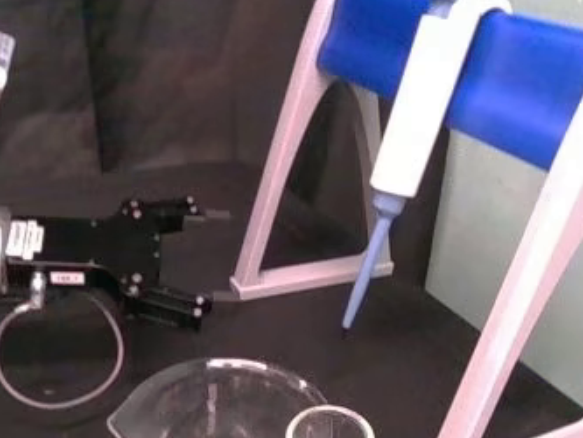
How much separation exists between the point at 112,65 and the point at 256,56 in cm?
18.1

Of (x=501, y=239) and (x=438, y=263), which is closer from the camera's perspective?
(x=501, y=239)

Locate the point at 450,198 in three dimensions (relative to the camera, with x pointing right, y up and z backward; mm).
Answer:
(232, 27, -1023)

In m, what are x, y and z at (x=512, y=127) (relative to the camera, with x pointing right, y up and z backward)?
(0.119, 0.049, -0.385)

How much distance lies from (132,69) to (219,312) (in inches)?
15.40

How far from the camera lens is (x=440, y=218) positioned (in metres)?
1.05

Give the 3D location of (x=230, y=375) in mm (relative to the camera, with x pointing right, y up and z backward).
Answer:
(-30, -77, -333)

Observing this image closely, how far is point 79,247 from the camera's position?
44.0cm

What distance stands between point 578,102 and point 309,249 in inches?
15.56

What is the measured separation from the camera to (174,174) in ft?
2.92

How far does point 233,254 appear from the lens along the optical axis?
0.69 meters

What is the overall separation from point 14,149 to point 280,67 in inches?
13.65

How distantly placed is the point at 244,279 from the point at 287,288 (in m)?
0.04

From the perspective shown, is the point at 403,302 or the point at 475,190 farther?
the point at 475,190

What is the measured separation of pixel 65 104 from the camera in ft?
2.71

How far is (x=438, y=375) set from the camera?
53.7 cm

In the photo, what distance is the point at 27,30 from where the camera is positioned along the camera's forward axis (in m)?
0.78

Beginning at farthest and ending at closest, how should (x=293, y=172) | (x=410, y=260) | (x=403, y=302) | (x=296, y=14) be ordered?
1. (x=410, y=260)
2. (x=293, y=172)
3. (x=296, y=14)
4. (x=403, y=302)

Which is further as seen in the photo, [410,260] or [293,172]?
[410,260]

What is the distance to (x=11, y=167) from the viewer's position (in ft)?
2.72

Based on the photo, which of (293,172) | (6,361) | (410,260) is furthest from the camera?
(410,260)

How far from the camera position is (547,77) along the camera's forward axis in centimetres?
37.0

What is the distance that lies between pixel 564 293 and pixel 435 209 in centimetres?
22.7
